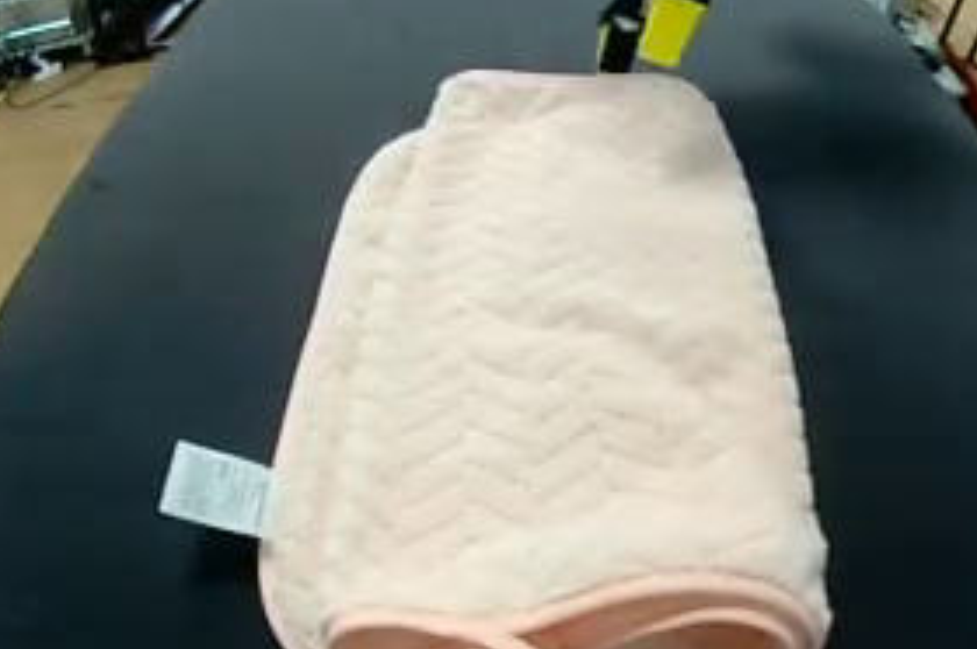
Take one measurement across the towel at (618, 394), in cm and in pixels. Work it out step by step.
Physical span ≈ 21.2 cm
Edge pixels: (291, 394), (797, 394)
Span in the image = 797 - 291 = 506 px
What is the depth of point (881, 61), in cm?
56.9
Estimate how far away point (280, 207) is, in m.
0.38
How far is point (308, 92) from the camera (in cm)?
44.8
